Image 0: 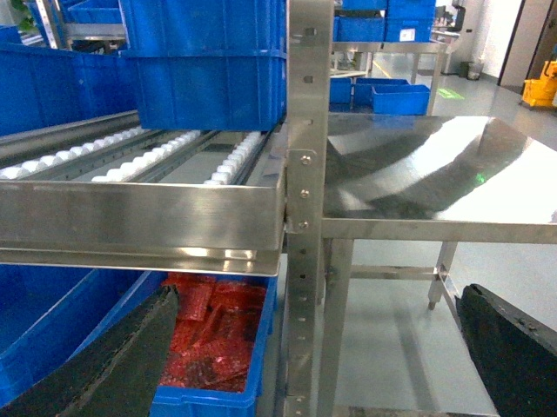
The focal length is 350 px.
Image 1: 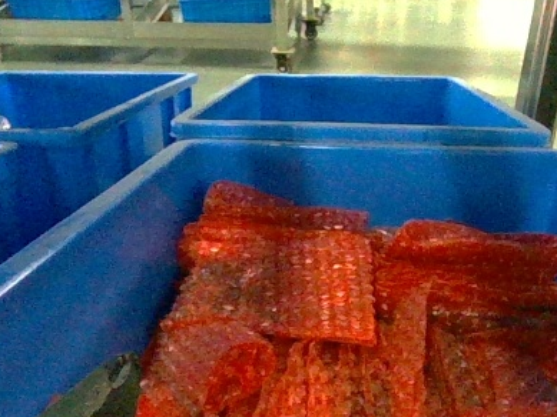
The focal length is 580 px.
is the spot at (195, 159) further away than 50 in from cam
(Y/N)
N
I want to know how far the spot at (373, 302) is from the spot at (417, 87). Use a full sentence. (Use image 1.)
The spot at (417, 87) lies at a distance from the spot at (373, 302) of about 25.4 in.
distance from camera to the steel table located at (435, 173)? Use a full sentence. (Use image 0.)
Judging by eye, the steel table located at (435, 173) is 27.4 in from the camera.
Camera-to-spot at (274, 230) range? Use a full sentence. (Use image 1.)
The range from the camera to the spot at (274, 230) is 18.2 in.
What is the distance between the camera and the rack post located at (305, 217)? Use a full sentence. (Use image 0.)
The rack post located at (305, 217) sits 19.5 in from the camera.
